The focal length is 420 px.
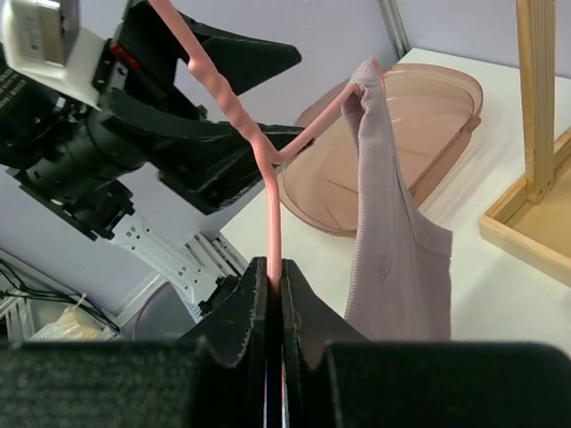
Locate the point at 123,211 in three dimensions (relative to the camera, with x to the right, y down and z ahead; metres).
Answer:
(-0.237, -0.004, 0.611)

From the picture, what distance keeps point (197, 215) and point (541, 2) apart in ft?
2.61

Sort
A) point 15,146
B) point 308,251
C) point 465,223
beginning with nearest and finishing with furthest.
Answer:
point 15,146 → point 465,223 → point 308,251

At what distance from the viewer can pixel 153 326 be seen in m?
0.94

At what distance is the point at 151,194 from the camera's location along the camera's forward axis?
0.93 meters

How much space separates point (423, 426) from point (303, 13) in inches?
40.34

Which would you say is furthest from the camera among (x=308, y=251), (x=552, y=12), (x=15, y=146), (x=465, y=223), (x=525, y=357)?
(x=308, y=251)

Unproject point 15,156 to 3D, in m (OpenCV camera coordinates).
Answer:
(-0.191, -0.041, 0.291)

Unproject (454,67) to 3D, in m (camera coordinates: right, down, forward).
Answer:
(0.403, -0.351, 1.000)

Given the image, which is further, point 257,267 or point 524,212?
point 524,212

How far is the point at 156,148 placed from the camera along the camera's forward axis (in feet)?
0.81

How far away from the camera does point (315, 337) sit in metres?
0.08

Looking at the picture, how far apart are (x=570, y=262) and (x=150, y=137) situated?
23.18 inches

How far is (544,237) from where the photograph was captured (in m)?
0.66

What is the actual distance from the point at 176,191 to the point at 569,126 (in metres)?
0.78

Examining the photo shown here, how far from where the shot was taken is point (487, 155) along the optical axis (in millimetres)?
809

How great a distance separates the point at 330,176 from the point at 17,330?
0.97 meters

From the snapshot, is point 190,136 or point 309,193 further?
point 309,193

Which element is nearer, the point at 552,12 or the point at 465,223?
the point at 552,12

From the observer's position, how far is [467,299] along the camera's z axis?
66.3 centimetres

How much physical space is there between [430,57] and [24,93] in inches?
39.64

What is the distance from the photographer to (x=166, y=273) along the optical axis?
2.209 ft

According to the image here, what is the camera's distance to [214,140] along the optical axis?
0.25m
